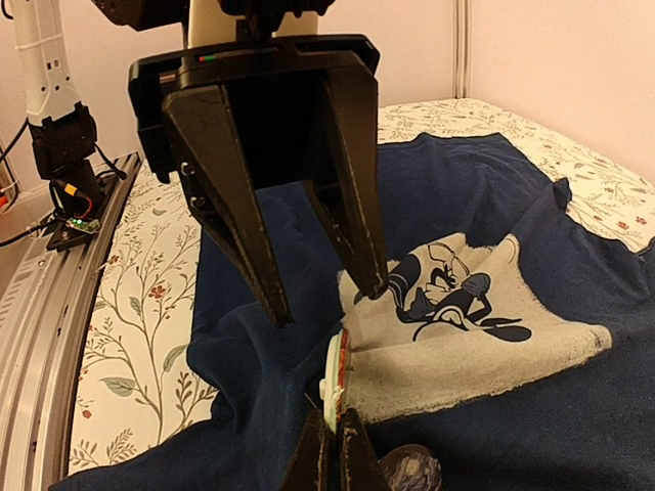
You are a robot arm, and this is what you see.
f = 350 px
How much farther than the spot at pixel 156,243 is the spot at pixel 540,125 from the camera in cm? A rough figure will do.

23cm

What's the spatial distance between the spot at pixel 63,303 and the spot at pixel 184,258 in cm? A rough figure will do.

13cm

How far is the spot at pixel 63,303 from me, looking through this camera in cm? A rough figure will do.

26cm

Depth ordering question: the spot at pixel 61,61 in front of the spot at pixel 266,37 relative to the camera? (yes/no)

no

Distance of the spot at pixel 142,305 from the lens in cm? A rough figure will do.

26cm

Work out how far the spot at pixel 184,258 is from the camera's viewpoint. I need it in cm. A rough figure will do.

30cm

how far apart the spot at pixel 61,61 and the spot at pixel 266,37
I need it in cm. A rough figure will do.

36cm

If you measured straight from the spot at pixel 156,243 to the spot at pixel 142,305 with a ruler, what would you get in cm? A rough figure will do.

9cm

